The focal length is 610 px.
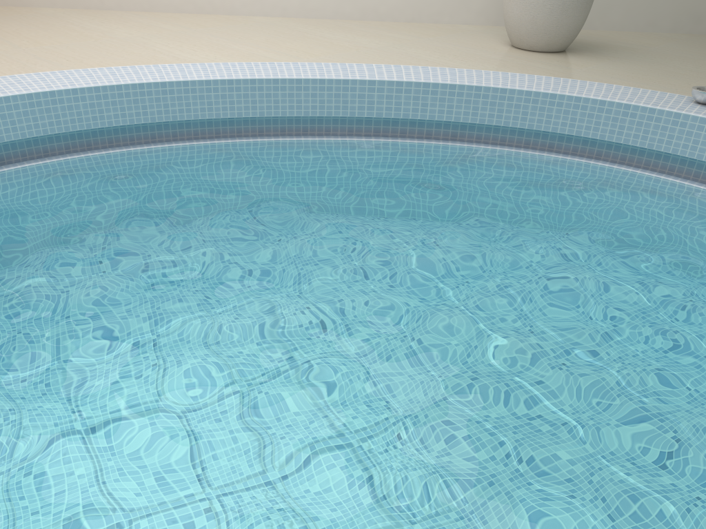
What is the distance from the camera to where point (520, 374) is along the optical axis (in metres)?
1.71

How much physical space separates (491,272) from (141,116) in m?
1.92

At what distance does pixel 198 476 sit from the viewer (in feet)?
4.48

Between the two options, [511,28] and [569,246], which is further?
[511,28]

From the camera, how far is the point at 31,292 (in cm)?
197

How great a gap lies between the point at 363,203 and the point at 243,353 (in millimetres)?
1108

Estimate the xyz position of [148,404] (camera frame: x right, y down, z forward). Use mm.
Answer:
(-519, 356, 1553)

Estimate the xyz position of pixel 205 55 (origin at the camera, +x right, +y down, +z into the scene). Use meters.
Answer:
(-0.93, -1.33, 3.87)

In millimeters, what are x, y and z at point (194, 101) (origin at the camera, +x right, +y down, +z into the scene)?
(-802, -826, 3098)

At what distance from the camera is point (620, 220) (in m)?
2.62

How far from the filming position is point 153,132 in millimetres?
3196

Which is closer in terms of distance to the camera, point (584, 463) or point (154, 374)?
point (584, 463)

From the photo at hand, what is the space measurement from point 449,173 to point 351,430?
179 cm

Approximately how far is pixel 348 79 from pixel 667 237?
67.4 inches

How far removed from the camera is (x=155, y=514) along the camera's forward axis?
4.19ft

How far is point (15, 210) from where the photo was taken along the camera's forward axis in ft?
8.08

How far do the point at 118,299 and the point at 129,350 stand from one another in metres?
0.28

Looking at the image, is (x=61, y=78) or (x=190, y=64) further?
(x=190, y=64)

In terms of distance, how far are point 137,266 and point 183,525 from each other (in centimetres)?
109

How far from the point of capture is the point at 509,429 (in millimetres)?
1529

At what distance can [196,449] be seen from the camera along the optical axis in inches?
56.4

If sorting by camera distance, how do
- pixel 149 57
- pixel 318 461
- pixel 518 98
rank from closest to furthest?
pixel 318 461 → pixel 518 98 → pixel 149 57

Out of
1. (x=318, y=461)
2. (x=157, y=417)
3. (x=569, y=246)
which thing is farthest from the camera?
(x=569, y=246)
